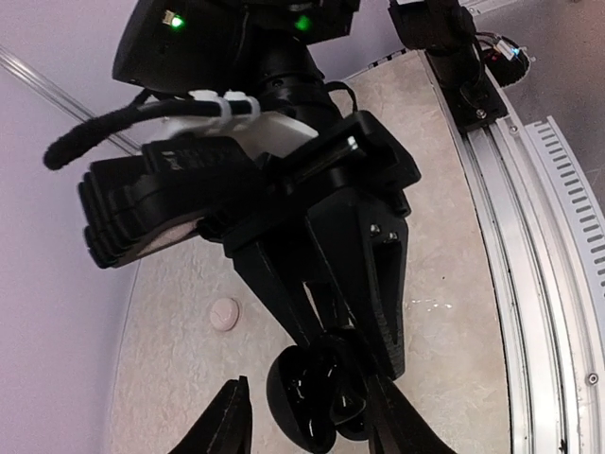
the pale round puck located at (225,309) forward offset from the gripper tips along the tool axis:
12 inches
the pale round puck located at (225,309) horizontal offset from tool tip:
left by 4 inches
